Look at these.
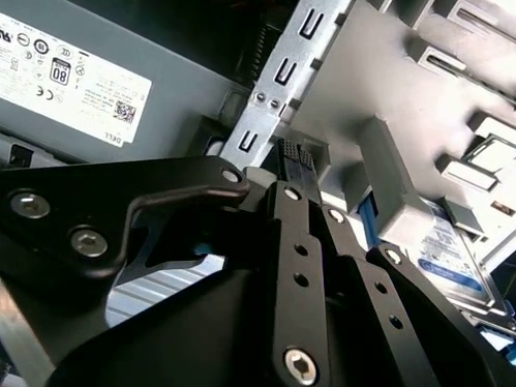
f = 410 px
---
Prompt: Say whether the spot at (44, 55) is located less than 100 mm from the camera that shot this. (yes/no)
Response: No

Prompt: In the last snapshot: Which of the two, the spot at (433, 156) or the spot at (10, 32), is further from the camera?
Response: The spot at (433, 156)

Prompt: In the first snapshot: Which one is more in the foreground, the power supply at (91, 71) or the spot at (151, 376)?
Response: The spot at (151, 376)

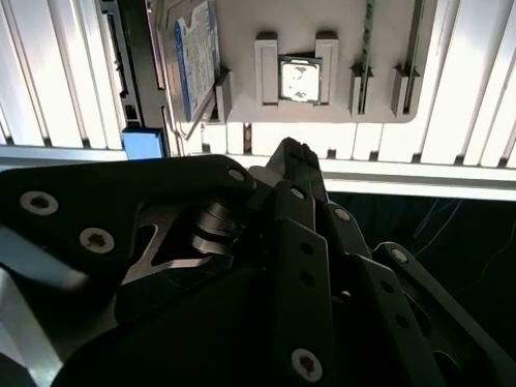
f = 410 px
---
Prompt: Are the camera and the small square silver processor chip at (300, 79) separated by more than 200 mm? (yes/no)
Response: Yes

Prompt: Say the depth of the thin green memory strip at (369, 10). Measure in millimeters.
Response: 307 mm

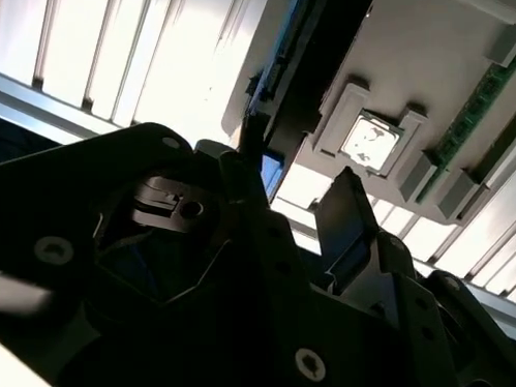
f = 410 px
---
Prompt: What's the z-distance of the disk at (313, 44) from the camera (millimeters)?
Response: 137 mm

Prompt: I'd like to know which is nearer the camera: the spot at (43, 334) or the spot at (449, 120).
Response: The spot at (43, 334)

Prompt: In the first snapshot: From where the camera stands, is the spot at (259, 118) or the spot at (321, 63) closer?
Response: The spot at (259, 118)

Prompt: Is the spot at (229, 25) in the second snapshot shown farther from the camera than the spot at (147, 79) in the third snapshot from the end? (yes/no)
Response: Yes

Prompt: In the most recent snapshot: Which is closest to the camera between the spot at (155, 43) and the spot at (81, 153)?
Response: The spot at (81, 153)

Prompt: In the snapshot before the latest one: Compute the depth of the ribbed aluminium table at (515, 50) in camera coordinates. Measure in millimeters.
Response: 321 mm

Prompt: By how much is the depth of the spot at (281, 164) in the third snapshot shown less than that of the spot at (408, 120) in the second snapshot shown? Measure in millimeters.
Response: 182 mm

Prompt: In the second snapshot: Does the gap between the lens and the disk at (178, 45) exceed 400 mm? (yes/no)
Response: No

